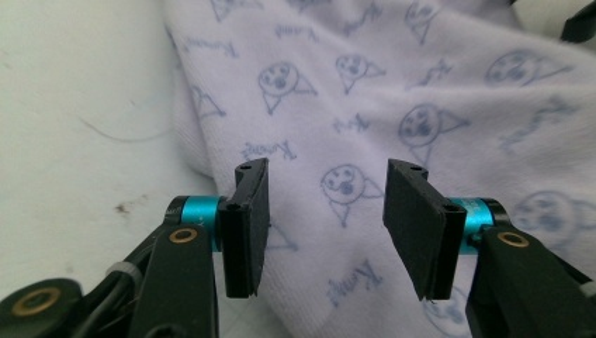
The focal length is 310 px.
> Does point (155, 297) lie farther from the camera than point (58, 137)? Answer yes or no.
no
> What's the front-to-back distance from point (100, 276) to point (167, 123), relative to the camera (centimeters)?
roughly 3.8 cm
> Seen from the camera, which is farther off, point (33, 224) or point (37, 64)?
point (37, 64)
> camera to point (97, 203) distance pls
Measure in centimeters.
roughly 12.6 cm
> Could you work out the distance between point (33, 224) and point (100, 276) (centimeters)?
roughly 3.7 cm
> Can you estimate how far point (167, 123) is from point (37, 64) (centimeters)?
roughly 8.3 cm
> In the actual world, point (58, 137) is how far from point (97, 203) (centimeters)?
roughly 4.3 cm
